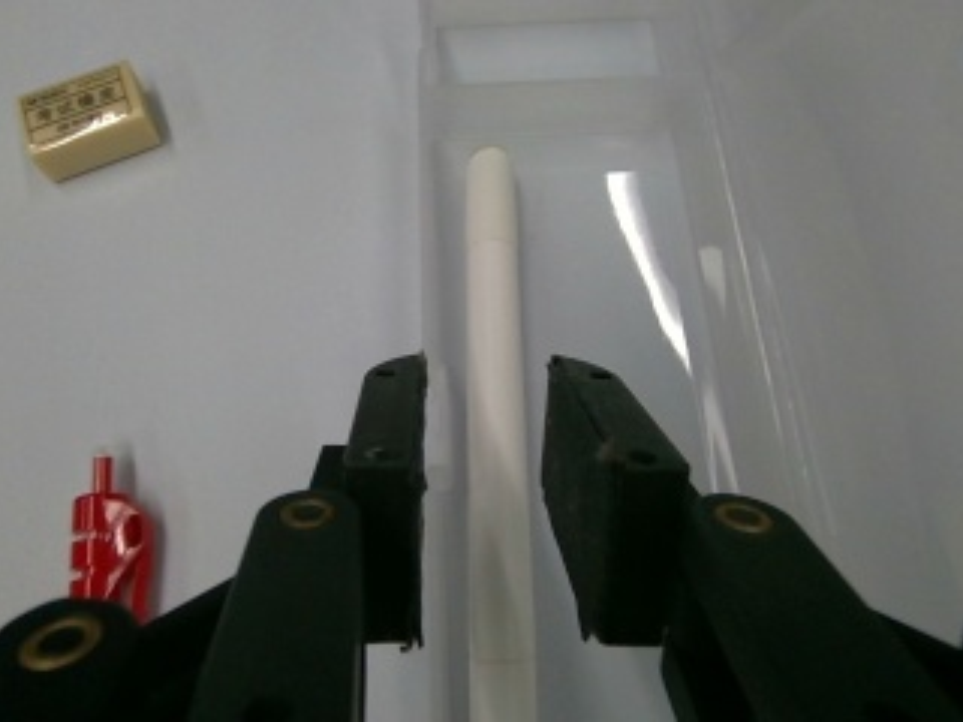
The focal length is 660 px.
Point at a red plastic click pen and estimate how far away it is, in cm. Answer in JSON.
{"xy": [112, 533], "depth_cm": 13.9}
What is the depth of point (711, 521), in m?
0.069
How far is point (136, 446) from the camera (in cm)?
15.5
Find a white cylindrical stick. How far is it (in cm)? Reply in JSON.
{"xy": [504, 618], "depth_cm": 12.6}
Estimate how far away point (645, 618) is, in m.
0.075
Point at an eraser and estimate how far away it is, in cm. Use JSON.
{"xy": [85, 115], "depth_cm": 17.3}
